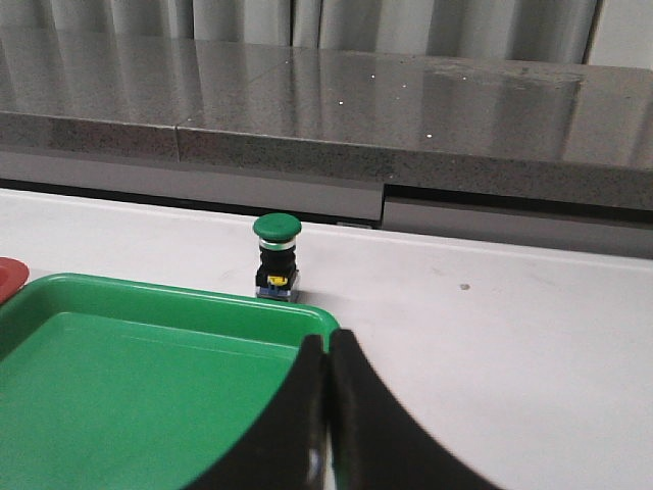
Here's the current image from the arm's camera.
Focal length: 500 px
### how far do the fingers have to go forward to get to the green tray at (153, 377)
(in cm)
19.4 cm forward.

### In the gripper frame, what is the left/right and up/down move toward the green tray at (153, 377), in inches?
It's 4.8 in left and 5.7 in down in the gripper's frame.

